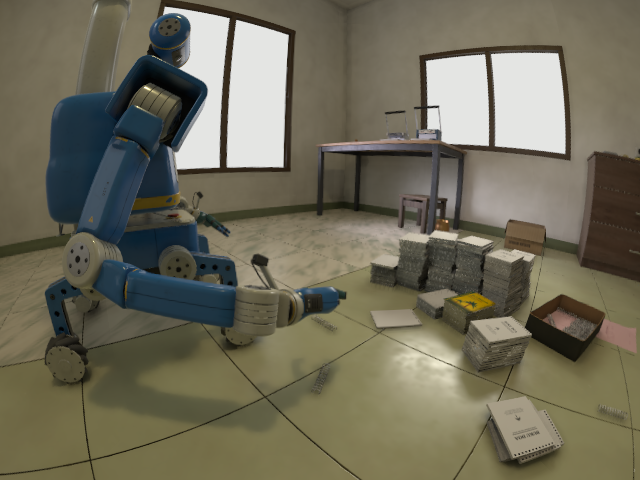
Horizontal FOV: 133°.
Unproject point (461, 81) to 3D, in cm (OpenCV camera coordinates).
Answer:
(138.2, -154.7, 214.5)

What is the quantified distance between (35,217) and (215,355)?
2.021m

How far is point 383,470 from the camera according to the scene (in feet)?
1.120

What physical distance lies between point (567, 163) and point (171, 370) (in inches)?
108.36

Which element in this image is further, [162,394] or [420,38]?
[420,38]

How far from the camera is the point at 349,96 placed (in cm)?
313.5

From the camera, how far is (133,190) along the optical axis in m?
0.432

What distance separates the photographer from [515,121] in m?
1.864

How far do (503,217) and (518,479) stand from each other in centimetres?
231.8

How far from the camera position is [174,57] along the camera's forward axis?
587 millimetres

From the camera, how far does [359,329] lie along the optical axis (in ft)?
2.631

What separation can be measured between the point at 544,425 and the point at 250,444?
0.579 meters

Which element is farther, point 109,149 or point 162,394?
point 162,394

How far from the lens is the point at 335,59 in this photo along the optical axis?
2.920 metres

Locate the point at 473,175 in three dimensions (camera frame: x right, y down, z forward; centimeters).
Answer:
(141.7, -59.5, 223.5)

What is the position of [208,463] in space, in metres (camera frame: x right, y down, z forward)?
(-0.190, 0.380, 0.335)

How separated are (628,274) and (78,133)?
2.744 metres

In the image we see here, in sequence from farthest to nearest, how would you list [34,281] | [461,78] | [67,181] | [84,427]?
[461,78] > [34,281] > [67,181] > [84,427]

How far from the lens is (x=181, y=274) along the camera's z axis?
0.586m

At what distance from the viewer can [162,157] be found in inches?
21.47

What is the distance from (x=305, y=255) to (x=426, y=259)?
0.701m

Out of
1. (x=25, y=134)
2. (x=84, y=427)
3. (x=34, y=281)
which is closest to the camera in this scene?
(x=84, y=427)

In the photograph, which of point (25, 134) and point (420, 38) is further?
point (420, 38)
